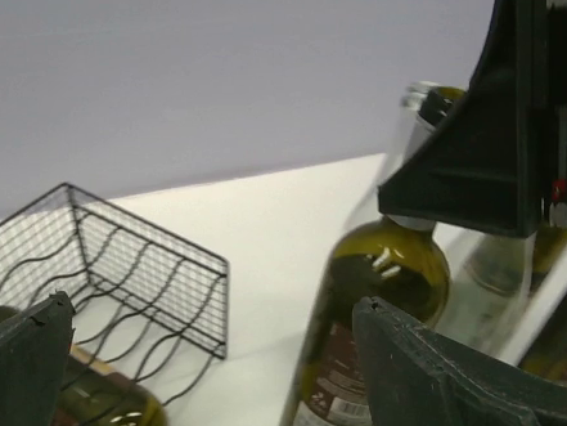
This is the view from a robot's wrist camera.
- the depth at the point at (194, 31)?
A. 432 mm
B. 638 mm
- B.
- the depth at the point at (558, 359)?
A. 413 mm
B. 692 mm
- A.
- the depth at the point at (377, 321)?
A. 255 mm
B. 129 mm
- B.
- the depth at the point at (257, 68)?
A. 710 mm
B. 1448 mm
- A.
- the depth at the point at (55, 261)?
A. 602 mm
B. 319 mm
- A.
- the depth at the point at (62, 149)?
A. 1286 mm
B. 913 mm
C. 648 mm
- C.
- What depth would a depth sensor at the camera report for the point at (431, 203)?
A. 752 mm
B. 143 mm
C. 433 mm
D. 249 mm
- D.
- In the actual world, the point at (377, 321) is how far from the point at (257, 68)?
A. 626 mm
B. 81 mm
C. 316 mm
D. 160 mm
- A.
